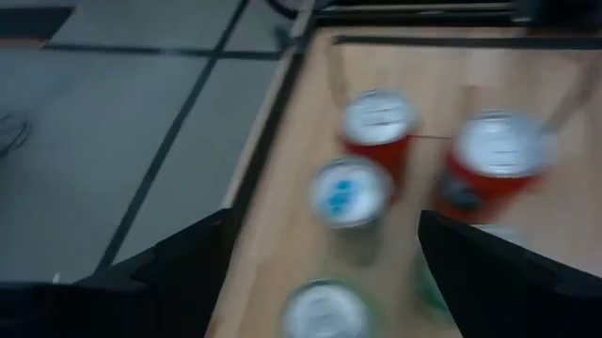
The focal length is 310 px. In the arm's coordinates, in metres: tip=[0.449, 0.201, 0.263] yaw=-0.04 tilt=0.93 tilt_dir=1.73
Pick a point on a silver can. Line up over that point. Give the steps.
Silver can: at (326, 311)
Spot straight below the gripper: (371, 306)
Gap right in the picture ≈ -0.019 m
Gap up in the picture ≈ -0.017 m
Picture right, in the arm's axes = (cos(yaw), sin(yaw)) = (cos(-0.04), sin(-0.04)) = (0.999, -0.040)
Picture up, in the arm's axes = (-sin(yaw), cos(yaw)) = (0.040, 0.999)
Move = gap right × picture right + gap up × picture up = -0.019 × (0.999, -0.040) + (-0.017) × (0.040, 0.999) = (-0.020, -0.016) m
Target = tip + move = (0.449, 0.201) + (-0.020, -0.016) = (0.429, 0.185) m
Length of the move = √((-0.020)² + (-0.016)²) = 0.026 m
Already lined up (within 0.02 m)? 0.026 ≥ 0.02, so no
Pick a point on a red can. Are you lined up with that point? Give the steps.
Red can: at (381, 118)
Spot straight below the gripper: (371, 306)
Gap right in the picture ≈ 0.029 m
Gap up in the picture ≈ 0.109 m
Picture right, in the arm's axes = (cos(yaw), sin(yaw)) = (cos(-0.04), sin(-0.04)) = (0.999, -0.040)
Picture up, in the arm's axes = (-sin(yaw), cos(yaw)) = (0.040, 0.999)
Move = gap right × picture right + gap up × picture up = 0.029 × (0.999, -0.040) + 0.109 × (0.040, 0.999) = (0.033, 0.108) m
Target = tip + move = (0.449, 0.201) + (0.033, 0.108) = (0.482, 0.309) m
Length of the move = √(0.033² + 0.108²) = 0.113 m
Lined up (within 0.02 m)? 0.113 ≥ 0.02, so no
